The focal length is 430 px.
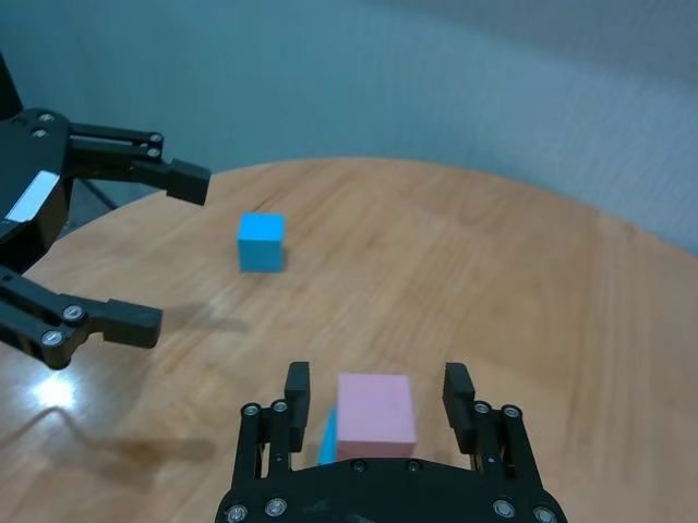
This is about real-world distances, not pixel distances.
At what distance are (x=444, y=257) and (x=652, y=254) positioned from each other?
19.0 cm

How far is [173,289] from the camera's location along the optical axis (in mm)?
291

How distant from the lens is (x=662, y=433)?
239 millimetres

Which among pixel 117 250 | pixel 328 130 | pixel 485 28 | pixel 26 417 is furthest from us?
pixel 328 130

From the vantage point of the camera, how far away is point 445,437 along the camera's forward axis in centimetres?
22.8

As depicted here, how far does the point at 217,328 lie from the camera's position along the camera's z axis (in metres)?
0.269

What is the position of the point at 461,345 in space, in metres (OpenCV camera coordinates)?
(0.072, 0.053, 0.276)

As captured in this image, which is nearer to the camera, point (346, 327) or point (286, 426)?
point (286, 426)

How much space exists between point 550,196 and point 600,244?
0.253 feet

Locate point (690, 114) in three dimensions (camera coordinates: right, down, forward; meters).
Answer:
(0.274, -0.119, 0.341)

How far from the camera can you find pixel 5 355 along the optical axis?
241 mm

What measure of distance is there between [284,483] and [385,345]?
0.547 ft

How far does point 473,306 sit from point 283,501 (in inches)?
8.92

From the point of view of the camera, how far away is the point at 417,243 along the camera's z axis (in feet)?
1.161

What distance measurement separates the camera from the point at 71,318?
0.452 feet

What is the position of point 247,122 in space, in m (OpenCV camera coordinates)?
(-0.181, -0.251, 0.761)

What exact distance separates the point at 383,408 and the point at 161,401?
0.129 m

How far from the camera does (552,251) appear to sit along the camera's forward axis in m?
0.362

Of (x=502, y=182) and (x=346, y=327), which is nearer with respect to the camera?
(x=346, y=327)

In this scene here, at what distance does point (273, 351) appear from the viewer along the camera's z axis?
26.0 cm

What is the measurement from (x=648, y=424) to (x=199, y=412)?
0.251m

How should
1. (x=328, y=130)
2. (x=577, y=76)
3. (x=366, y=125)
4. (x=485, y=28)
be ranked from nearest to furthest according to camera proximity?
1. (x=577, y=76)
2. (x=485, y=28)
3. (x=366, y=125)
4. (x=328, y=130)

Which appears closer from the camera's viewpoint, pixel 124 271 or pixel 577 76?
pixel 124 271
